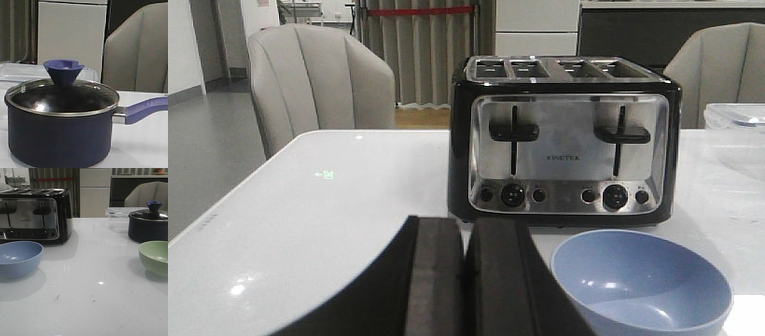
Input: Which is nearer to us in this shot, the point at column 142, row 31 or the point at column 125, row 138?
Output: point at column 125, row 138
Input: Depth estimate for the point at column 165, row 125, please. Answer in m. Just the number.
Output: 0.74
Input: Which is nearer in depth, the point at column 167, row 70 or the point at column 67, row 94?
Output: point at column 67, row 94
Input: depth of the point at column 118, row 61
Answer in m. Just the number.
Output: 1.63
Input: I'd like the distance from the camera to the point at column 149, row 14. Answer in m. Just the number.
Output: 1.65
